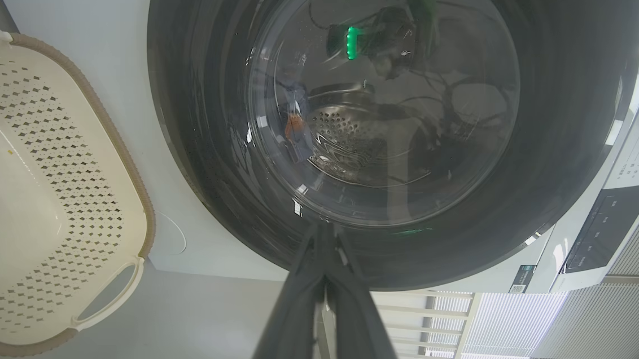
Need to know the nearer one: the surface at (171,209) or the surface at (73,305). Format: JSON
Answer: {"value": "surface at (73,305)"}
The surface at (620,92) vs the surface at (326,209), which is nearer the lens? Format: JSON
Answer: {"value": "surface at (620,92)"}
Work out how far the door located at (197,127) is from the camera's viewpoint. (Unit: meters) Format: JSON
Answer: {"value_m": 0.315}
